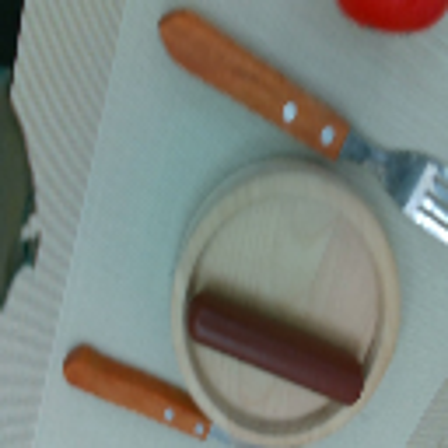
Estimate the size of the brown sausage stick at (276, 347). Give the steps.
Physical span: about 11.0 cm
Opposite edges: (190, 311), (361, 383)
Apparent span = sqrt((361 - 190)^2 + (383 - 311)^2) = 186 px
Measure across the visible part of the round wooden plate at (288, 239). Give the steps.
Physical span: about 13.1 cm
Opposite edges: (173, 302), (397, 302)
Apparent span = 397 - 173 = 224 px
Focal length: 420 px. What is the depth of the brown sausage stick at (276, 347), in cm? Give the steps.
Depth = focal length * physical span / apparent span = 420 * 11.0 / 186 = 24.8 cm
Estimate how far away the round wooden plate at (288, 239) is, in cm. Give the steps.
Depth = focal length * physical span / apparent span = 420 * 13.1 / 224 = 24.6 cm
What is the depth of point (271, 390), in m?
0.28
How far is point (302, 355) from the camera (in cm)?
25.9
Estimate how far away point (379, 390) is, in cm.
28.6
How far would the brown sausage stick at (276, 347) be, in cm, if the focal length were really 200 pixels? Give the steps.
Depth = focal length * physical span / apparent span = 200 * 11.0 / 186 = 11.8 cm
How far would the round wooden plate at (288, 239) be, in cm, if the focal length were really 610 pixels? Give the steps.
Depth = focal length * physical span / apparent span = 610 * 13.1 / 224 = 35.7 cm
